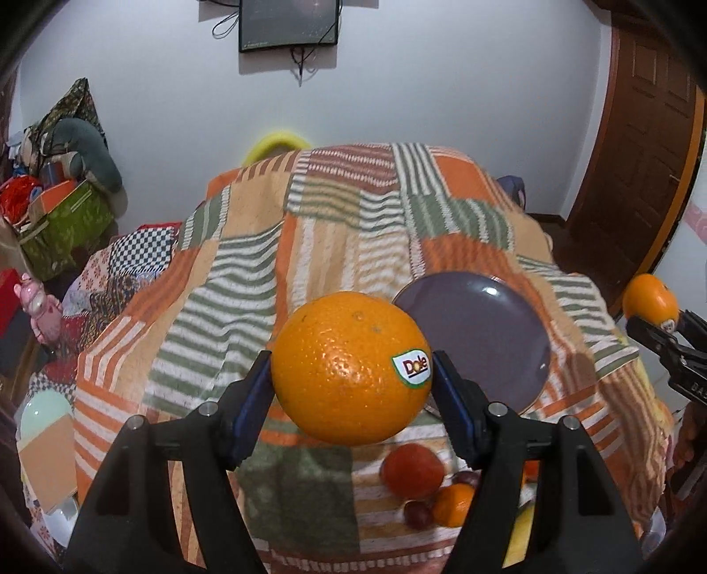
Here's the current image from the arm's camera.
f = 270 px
Q: Give me the range from the camera to point <563, 232>.
[1] 993 millimeters [2] 2860 millimeters [3] 1686 millimeters
A: 3
Q: Give me the range from the camera to point <514, 387>.
[1] 327 millimeters [2] 228 millimeters
A: 2
Q: Give me the range from the camera to point <407, 368>.
[1] 56 millimeters [2] 143 millimeters [3] 35 millimeters [4] 89 millimeters
A: 4
Q: Give me the range from the camera to point <178, 262>.
[1] 788 millimeters [2] 3541 millimeters [3] 372 millimeters [4] 1670 millimeters
A: 3
Q: Give me the range from the camera to point <164, 368>.
[1] 35 millimeters [2] 112 millimeters [3] 203 millimeters [4] 62 millimeters
A: 3
Q: Give me the range from the camera to point <335, 508>.
[1] 156 millimeters [2] 60 millimeters [3] 252 millimeters [4] 97 millimeters
A: 1
